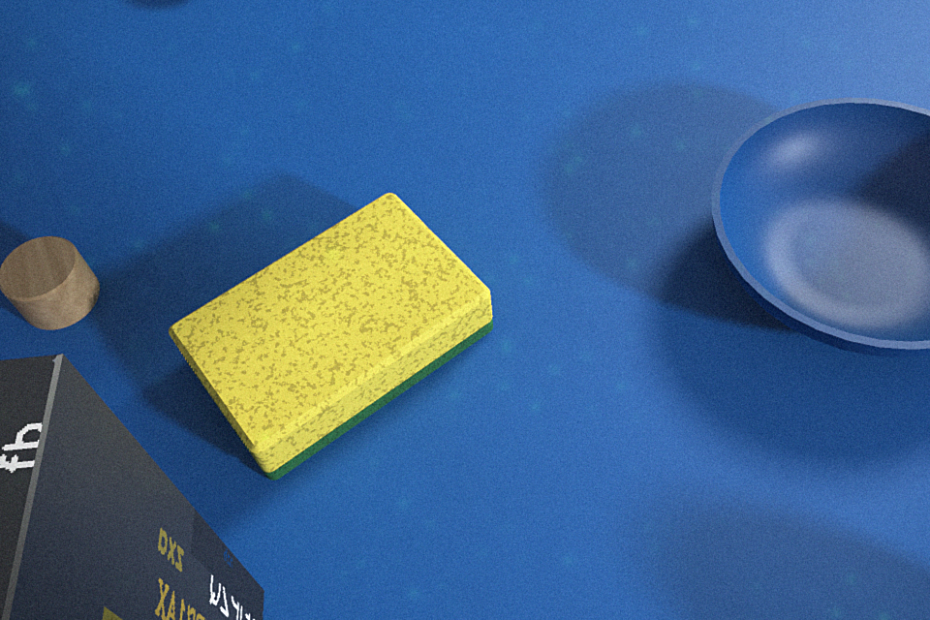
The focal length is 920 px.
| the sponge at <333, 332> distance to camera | 13.1 inches |
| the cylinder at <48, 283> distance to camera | 14.1 inches |
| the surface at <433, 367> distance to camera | 13.6 inches |
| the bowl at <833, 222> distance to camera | 14.5 inches |
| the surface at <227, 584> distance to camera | 10.6 inches |
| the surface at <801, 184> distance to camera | 14.9 inches |
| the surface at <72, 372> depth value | 7.2 inches |
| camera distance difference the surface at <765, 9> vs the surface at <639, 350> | 4.0 inches |
